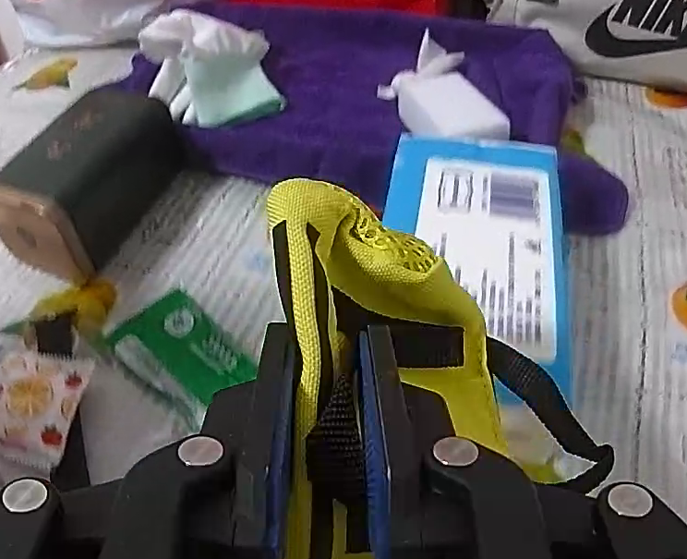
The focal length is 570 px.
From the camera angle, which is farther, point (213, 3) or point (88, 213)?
point (213, 3)

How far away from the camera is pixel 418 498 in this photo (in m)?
0.078

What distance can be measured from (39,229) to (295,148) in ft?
0.540

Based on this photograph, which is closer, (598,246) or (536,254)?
(536,254)

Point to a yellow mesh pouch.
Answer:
[380,269]

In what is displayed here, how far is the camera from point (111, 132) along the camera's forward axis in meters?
0.323

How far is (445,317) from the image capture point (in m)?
0.138

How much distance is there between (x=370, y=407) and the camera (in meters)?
0.097

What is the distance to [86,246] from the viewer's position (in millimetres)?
310

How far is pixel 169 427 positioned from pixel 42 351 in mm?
94

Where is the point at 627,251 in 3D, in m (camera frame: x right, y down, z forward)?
(0.173, -0.012, 0.316)

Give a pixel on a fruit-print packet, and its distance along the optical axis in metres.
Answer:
(30, 404), 0.256 metres

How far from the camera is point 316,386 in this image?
0.111 meters

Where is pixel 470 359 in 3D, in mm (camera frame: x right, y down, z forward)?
(32, 21, 140)

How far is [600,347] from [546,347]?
8.2 centimetres

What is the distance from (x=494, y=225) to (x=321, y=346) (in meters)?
0.163

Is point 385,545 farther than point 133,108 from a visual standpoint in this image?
No

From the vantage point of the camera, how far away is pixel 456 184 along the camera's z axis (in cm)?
27.4

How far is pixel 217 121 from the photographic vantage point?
405 millimetres
